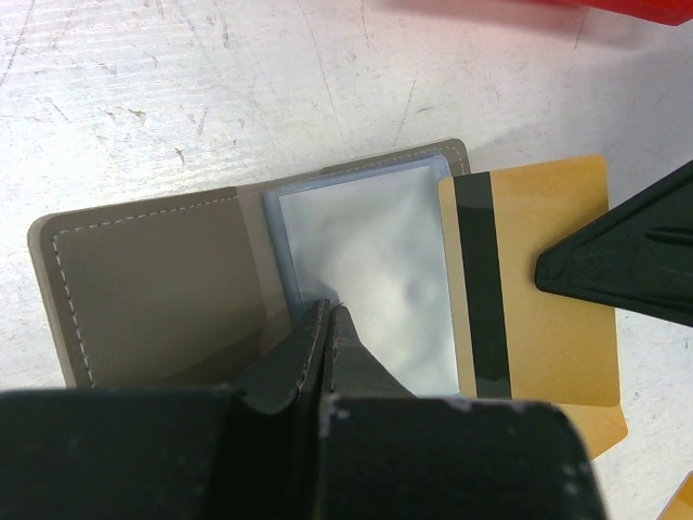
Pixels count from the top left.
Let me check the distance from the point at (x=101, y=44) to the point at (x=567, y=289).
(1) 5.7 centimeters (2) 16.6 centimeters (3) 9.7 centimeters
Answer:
2
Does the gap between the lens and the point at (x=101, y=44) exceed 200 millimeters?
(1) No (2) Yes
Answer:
1
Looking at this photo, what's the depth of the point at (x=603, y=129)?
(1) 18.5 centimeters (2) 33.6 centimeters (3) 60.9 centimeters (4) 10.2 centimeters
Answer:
1
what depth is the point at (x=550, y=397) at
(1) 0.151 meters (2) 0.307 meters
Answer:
1
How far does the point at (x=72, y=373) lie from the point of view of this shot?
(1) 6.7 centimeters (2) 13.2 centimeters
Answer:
2
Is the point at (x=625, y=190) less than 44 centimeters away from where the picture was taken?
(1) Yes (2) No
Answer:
1
